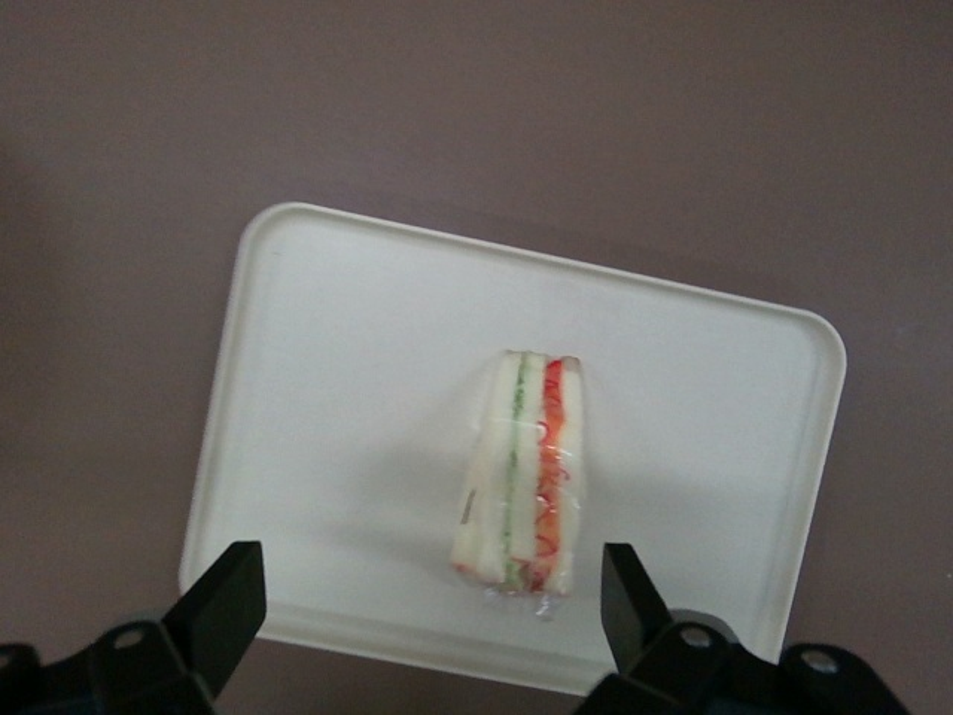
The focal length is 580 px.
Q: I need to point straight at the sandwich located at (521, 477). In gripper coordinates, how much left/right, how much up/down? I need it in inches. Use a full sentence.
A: To line the gripper up with the sandwich located at (521, 477) in its own frame, it should move 1.4 inches to the right and 1.2 inches down.
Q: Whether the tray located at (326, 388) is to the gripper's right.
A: no
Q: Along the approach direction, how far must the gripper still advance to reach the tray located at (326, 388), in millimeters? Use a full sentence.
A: Projected onto the approach axis, the distance from the fingertips to the tray located at (326, 388) comes to 199 millimeters.
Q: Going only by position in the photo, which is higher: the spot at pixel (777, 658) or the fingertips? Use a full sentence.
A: In the photo, the fingertips appear higher than the spot at pixel (777, 658).
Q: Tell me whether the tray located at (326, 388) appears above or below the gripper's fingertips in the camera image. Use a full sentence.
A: In the camera image, the tray located at (326, 388) is above the gripper's fingertips.
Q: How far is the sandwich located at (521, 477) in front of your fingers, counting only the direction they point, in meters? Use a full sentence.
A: The approach depth from the fingertips to the sandwich located at (521, 477) is about 0.143 meters.
